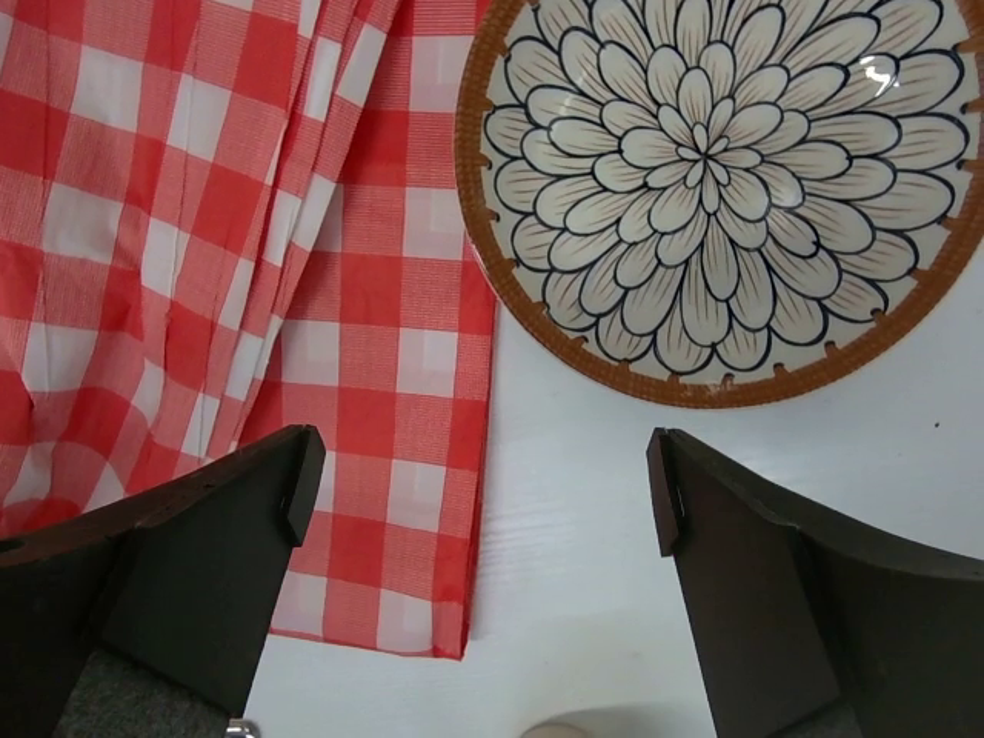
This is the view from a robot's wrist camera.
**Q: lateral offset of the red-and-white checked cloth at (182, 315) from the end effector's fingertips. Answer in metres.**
Left 0.141m

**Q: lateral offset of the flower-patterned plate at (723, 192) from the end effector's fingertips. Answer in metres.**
Right 0.100m

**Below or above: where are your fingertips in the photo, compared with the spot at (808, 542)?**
Above

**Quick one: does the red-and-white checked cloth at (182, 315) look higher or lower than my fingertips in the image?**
Higher

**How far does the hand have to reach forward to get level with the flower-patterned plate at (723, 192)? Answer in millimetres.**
146mm

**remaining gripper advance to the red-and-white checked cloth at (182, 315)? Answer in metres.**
0.108m

